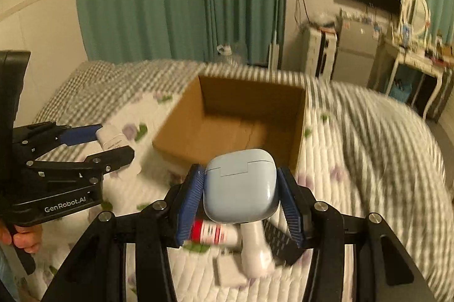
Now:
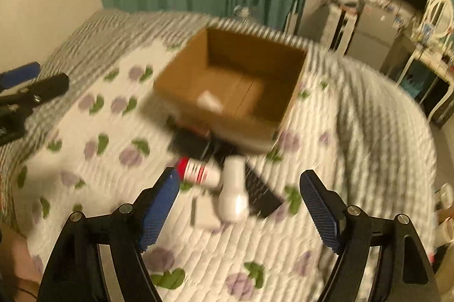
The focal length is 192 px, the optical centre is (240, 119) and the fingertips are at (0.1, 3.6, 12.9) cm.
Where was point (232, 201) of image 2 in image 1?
[255, 256]
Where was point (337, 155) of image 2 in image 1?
[351, 188]
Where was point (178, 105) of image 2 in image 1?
[180, 162]
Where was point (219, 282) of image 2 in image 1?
out of view
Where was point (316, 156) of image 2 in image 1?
[332, 194]
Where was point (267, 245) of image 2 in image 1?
[298, 290]
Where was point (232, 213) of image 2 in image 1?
[257, 268]
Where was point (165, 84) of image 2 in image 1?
[163, 142]
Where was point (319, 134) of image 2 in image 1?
[330, 170]
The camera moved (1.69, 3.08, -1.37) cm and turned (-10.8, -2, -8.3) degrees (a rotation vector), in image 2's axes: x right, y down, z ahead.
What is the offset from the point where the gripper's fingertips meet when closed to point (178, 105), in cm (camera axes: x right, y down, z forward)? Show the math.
Same point in image 1: (180, 162)
Lens distortion: too large to triangulate
Estimated depth ≈ 30.4 cm
Right of the camera ≈ -10.2 cm
Down from the camera ≈ -2.4 cm
From the fingertips = (right, down, depth) − fingertips = (-10.2, -2.4, 30.4) − (0.1, 3.6, 12.9) = (-10.3, -6.0, 17.5) cm
Between the fingers? no
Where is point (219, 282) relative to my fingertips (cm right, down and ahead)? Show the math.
Same point in image 1: out of view, so can't triangulate
Estimated depth ≈ 19.8 cm
Right of the camera ≈ -3.0 cm
Down from the camera ≈ 23.2 cm
From the fingertips = (right, down, depth) − fingertips = (-3.0, 23.2, 19.8) − (0.1, 3.6, 12.9) = (-3.1, 19.6, 6.9) cm
Between the fingers? no
